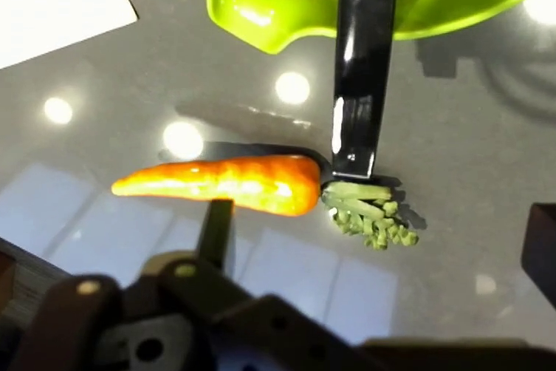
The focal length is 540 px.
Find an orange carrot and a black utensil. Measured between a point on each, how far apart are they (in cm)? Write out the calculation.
Orange carrot: pixel (268, 186), depth ≈ 34.8 cm
Black utensil: pixel (362, 69), depth ≈ 19.9 cm
Difference across the image ≈ 6.3 cm
Depth difference = 34.8 − 19.9 = 14.9 cm
Total distance = √(difference across the image² + depth difference²) = √(6.3² + 14.9²) = 16.2 cm
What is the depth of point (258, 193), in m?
0.351
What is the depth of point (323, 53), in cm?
32.4
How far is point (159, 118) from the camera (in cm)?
39.4
